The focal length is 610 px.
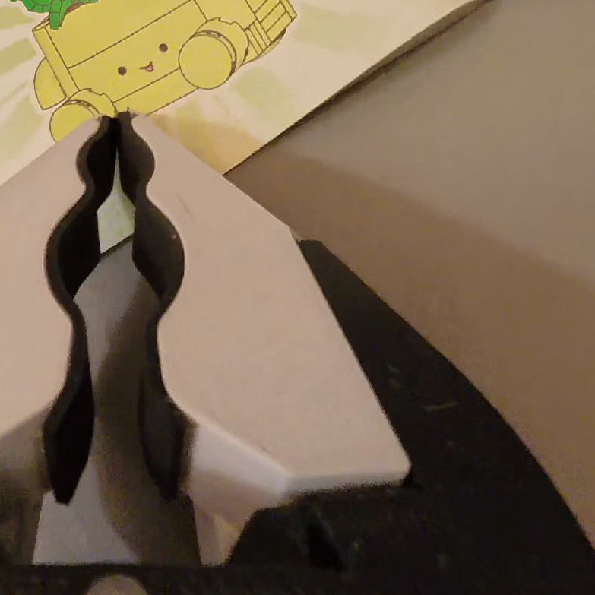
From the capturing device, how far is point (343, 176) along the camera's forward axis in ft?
0.486

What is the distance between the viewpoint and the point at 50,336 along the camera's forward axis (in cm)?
7.7

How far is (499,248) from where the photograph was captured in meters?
0.152

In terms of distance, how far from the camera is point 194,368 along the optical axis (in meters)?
0.078

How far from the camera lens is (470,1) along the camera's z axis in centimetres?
15.0

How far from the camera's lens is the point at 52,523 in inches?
5.40

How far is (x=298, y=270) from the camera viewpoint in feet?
0.317
